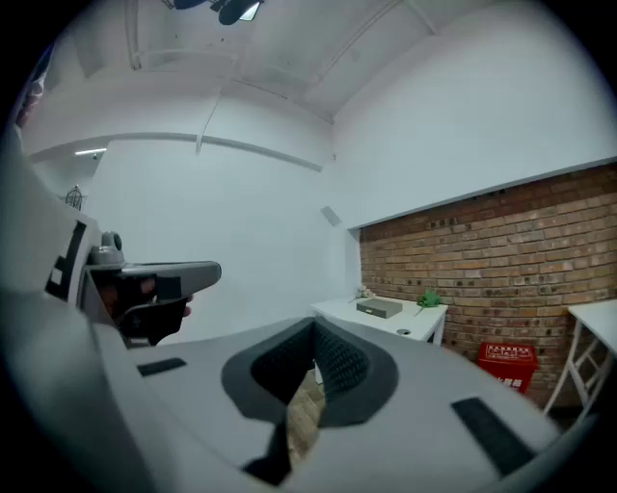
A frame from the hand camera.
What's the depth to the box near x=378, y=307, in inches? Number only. 30.9
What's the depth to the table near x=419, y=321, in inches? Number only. 23.9
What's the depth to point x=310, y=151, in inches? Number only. 56.3
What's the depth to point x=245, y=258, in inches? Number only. 40.8
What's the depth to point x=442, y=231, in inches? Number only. 31.7
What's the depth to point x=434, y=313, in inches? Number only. 25.7
